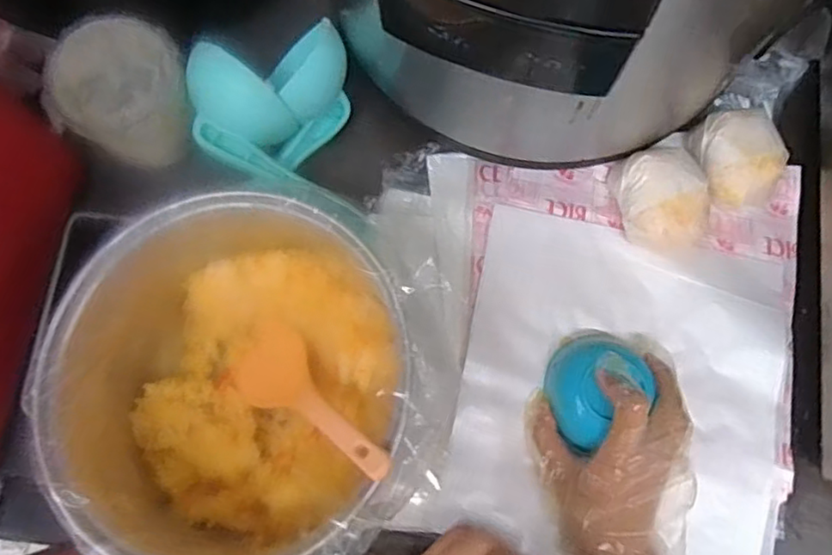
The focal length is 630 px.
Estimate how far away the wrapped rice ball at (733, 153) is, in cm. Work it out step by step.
Endpoints: (739, 108), (739, 210)
Actual size: about 8.4 cm
Apparent size = 210 - 108 = 102 px
Distance from the camera = focal length * actual size / apparent size = 630 * 8.4 / 102 = 51.9 cm
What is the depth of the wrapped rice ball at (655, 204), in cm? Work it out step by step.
Endpoints: (661, 143), (661, 252)
Actual size: about 8.7 cm
Apparent size = 252 - 143 = 109 px
Distance from the camera = focal length * actual size / apparent size = 630 * 8.7 / 109 = 50.3 cm
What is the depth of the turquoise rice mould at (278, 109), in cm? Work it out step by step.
Endpoints: (188, 99), (350, 100)
Actual size: about 13.3 cm
Apparent size = sqrt((350 - 188)^2 + (100 - 99)^2) = 162 px
Distance from the camera = focal length * actual size / apparent size = 630 * 13.3 / 162 = 51.7 cm
